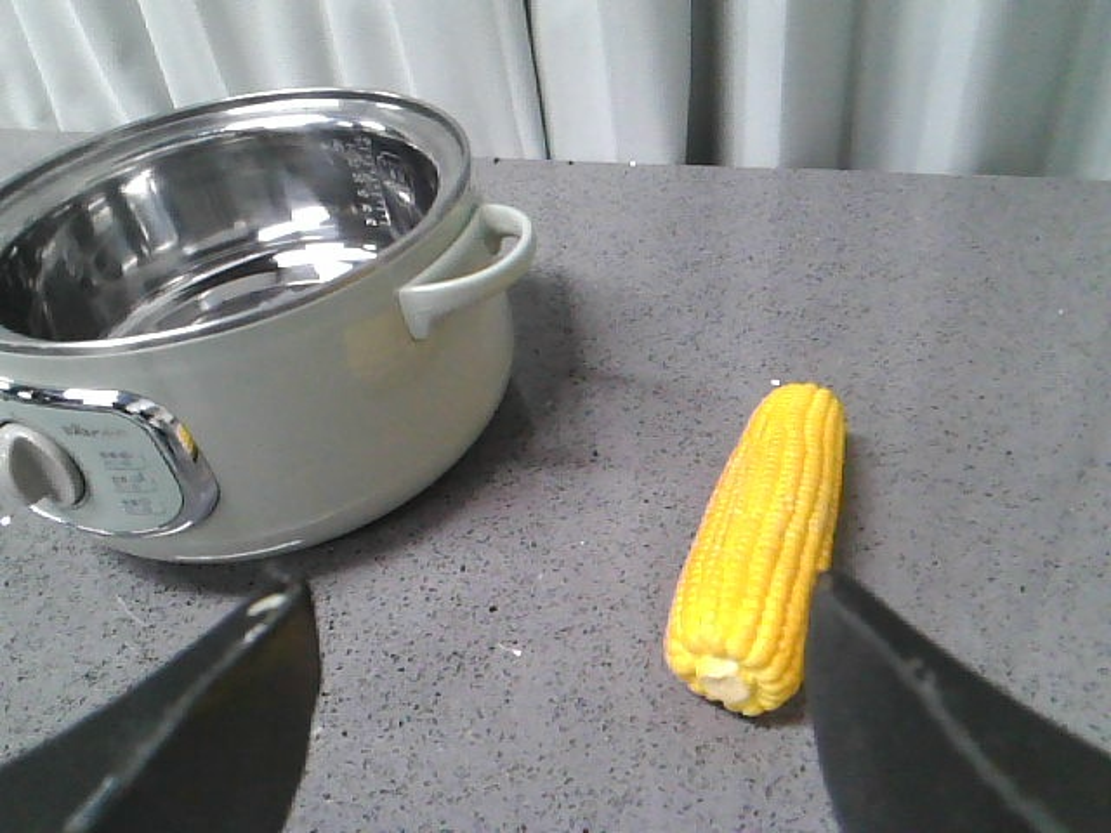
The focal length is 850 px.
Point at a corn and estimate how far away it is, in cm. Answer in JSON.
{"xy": [735, 641], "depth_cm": 28.5}
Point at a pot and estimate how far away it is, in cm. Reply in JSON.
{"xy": [256, 328], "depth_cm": 30.5}
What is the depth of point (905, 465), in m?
0.393
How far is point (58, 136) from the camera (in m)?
0.846
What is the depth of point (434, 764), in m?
0.309
